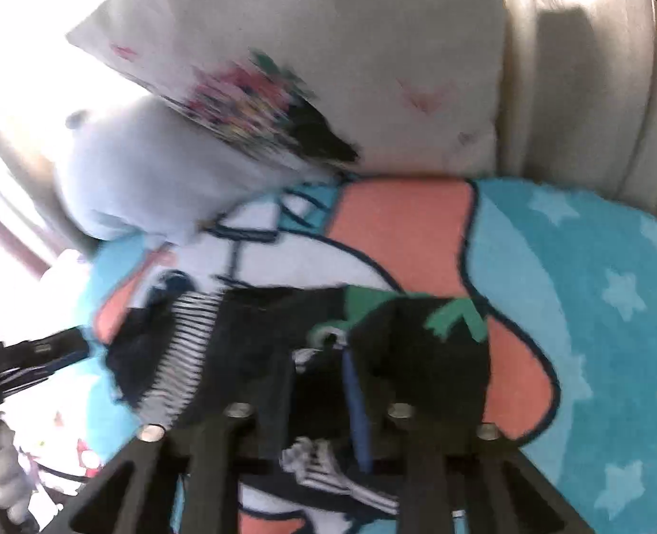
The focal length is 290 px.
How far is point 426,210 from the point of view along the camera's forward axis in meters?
0.249

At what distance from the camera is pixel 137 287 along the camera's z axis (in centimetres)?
31.8

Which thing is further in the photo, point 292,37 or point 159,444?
point 292,37

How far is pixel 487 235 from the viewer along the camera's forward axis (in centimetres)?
22.0

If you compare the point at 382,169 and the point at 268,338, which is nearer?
the point at 268,338

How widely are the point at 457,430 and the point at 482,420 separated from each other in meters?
0.123

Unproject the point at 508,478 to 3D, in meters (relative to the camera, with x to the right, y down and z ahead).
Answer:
(0.048, 0.054, 0.050)

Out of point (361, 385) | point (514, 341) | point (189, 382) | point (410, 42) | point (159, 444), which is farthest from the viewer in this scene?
point (189, 382)

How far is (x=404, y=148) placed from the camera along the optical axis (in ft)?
0.672

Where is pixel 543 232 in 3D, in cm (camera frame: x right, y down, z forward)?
(18.9, -3.2, 20.5)

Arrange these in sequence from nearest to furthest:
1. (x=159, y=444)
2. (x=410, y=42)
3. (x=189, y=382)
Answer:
(x=159, y=444) < (x=410, y=42) < (x=189, y=382)

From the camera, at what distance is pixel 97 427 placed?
223mm

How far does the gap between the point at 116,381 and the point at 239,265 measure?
171 millimetres

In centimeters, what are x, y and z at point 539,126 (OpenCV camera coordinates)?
(19.0, -12.7, 19.0)

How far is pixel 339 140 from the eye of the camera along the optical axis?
20.1cm

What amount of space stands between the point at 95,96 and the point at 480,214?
48.5 cm

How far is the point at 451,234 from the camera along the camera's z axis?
0.754ft

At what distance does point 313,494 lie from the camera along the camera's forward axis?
14.0 cm

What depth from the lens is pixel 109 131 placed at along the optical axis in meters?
0.232

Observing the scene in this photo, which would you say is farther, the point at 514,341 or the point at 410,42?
the point at 514,341

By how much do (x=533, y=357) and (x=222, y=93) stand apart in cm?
28.5

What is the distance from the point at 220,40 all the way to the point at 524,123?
0.246 metres

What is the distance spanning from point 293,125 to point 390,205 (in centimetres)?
11.7
